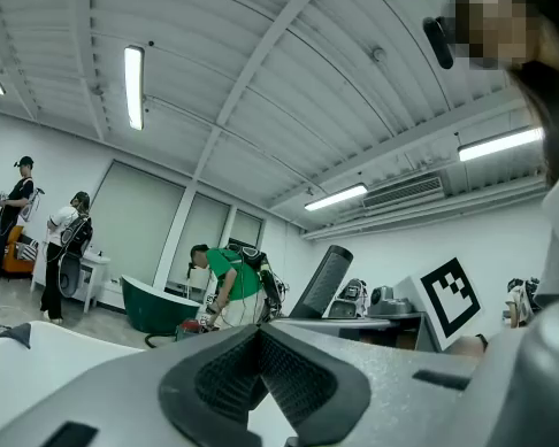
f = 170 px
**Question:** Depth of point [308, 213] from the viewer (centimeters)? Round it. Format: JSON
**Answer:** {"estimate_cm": 424}

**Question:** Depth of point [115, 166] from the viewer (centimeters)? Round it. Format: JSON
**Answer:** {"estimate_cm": 246}

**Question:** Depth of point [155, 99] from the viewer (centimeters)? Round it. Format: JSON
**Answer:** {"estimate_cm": 155}

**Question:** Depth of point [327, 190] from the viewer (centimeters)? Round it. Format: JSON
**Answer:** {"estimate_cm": 328}

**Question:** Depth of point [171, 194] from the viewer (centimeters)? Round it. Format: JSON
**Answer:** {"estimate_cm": 307}

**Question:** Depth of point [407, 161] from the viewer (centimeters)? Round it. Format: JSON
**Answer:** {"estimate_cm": 221}

